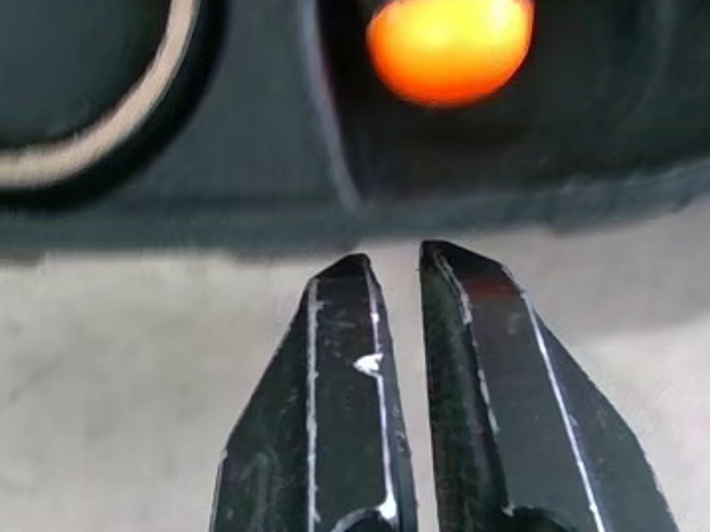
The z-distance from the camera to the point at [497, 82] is 106mm.
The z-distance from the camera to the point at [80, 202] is 110mm.
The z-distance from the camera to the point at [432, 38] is 102mm.
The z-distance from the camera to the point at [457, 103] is 109mm.
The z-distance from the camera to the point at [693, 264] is 108mm.
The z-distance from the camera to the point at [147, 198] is 109mm.
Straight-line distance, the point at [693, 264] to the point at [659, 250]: 5mm.
